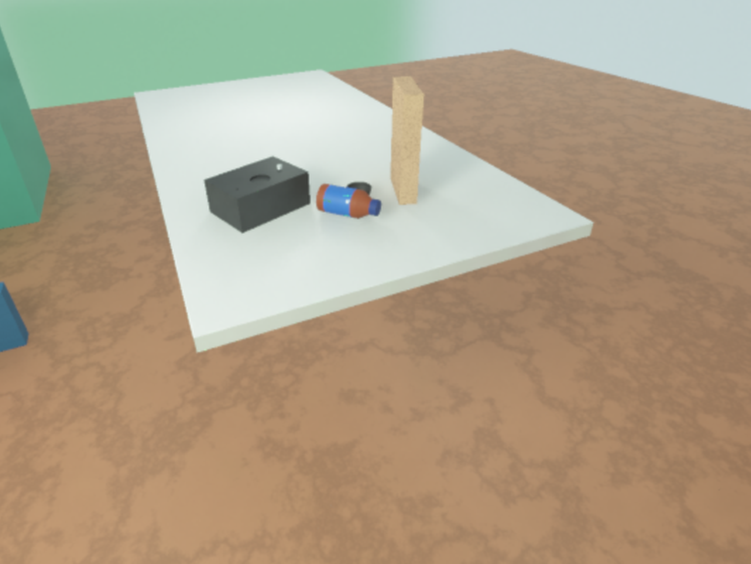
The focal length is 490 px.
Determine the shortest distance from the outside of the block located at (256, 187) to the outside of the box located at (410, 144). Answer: ~0.169 m
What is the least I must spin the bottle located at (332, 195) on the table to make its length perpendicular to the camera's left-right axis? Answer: ~69°
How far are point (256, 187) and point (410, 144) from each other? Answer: ~0.284 m
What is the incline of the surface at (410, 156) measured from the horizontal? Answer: ~90°
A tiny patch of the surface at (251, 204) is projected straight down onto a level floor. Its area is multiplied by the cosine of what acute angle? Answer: ~90°
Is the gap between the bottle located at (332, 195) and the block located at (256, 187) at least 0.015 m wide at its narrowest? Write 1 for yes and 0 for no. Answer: 1
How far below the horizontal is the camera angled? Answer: ~37°
